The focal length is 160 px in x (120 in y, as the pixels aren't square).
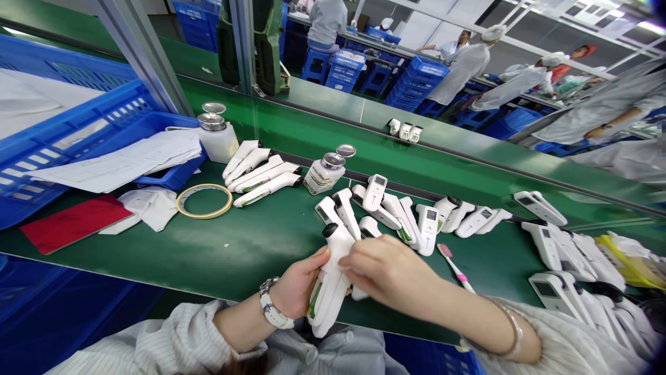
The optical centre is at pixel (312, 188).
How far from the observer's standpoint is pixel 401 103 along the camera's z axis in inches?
90.80

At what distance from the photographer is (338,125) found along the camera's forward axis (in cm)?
63.6

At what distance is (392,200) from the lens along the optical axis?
367mm

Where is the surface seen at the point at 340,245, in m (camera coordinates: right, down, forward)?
(0.039, 0.103, 0.223)

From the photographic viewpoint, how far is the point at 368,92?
8.878 ft

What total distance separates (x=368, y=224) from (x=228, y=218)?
0.262m

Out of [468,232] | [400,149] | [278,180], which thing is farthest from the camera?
[400,149]

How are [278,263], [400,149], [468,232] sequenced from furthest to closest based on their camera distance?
[400,149] → [468,232] → [278,263]

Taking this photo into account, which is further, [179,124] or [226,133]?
[179,124]

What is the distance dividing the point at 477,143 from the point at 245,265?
154.3 cm

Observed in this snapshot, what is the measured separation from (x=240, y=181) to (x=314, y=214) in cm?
16.9

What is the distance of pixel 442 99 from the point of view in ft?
7.606

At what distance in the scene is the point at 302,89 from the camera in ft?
2.478

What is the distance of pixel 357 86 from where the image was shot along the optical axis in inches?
107.78

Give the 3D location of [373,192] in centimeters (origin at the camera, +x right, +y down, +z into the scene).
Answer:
(12.9, 1.2, 34.5)

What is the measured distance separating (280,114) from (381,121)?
17.02 inches

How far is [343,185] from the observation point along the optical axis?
15.74 inches

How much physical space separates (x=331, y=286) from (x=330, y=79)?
2.833 metres

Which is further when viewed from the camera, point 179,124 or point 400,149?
point 400,149

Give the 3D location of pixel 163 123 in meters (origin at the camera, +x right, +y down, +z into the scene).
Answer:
(-0.323, -0.188, 0.351)

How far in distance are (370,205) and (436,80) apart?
2.669 meters

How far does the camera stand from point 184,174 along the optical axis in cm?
29.9
